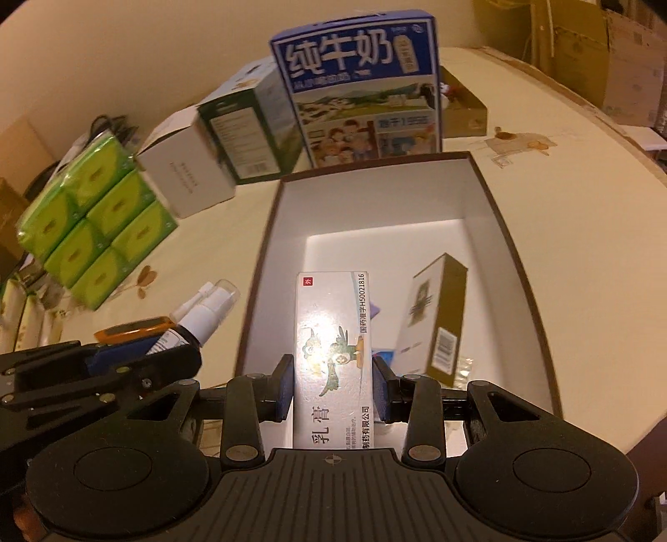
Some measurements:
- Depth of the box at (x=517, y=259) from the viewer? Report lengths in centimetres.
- 24.2 cm
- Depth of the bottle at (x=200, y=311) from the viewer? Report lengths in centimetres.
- 17.4 cm
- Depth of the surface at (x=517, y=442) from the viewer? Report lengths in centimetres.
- 5.3 cm
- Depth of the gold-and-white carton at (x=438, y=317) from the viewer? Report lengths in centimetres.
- 27.3 cm
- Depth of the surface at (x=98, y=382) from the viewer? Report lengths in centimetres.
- 10.1 cm
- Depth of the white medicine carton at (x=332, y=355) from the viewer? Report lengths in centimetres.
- 14.1 cm
